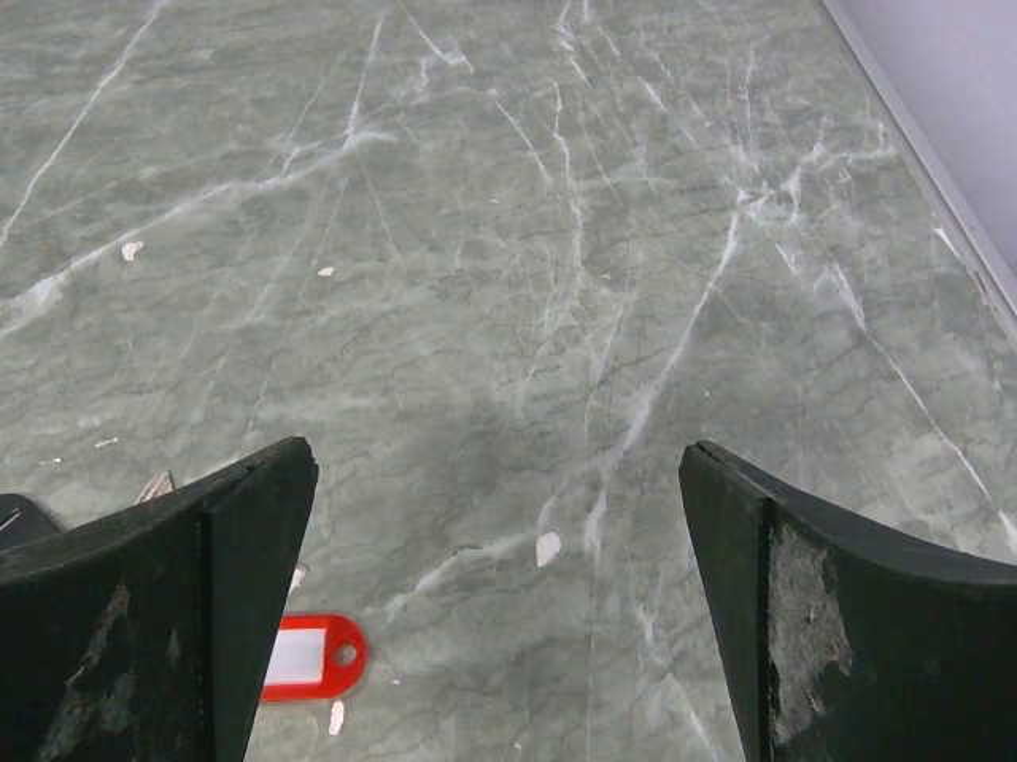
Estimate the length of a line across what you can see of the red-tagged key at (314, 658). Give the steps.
True size: about 2.2 cm
Endpoints: (314, 615), (314, 699)
Size in the image = 699 - 615 = 84 px
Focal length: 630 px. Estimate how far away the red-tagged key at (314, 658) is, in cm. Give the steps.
Depth = focal length * true size / size in the image = 630 * 2.2 / 84 = 16.5 cm
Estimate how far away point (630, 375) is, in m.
0.227
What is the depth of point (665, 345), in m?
0.234
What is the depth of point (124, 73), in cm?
28.8
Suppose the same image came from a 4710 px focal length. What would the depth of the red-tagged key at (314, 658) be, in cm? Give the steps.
Depth = focal length * true size / size in the image = 4710 * 2.2 / 84 = 123.4 cm
